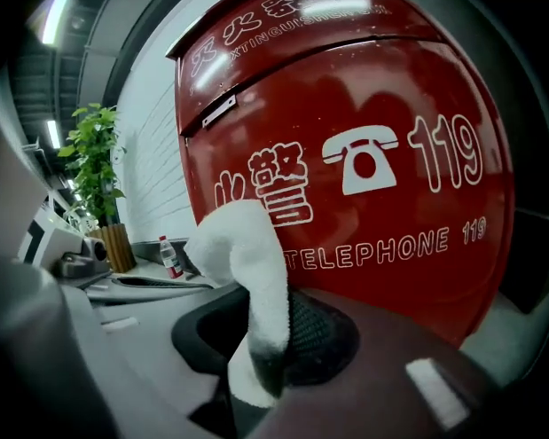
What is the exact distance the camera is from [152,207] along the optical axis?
69.7cm

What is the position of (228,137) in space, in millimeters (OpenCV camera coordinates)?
(-41, -74, 105)

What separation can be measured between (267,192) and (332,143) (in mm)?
57

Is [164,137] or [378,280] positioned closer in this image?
[378,280]

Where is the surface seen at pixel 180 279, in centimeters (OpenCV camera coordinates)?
(-38.9, 25.5, 46.0)

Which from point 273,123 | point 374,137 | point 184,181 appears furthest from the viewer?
point 184,181

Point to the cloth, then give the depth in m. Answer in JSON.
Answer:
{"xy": [249, 288], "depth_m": 0.078}

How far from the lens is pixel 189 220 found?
21.43 inches

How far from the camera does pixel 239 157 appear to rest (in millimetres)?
105

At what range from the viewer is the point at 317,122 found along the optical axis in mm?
76

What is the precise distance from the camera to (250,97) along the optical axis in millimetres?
89

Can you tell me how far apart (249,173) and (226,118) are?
0.061m

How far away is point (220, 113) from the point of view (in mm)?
102

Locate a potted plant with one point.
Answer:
(96,164)

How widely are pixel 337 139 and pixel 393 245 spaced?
0.256ft

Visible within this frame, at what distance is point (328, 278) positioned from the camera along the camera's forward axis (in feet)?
0.309

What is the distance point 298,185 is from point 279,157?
0.025 meters

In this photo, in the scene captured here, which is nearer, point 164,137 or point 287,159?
point 287,159

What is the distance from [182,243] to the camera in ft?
1.703
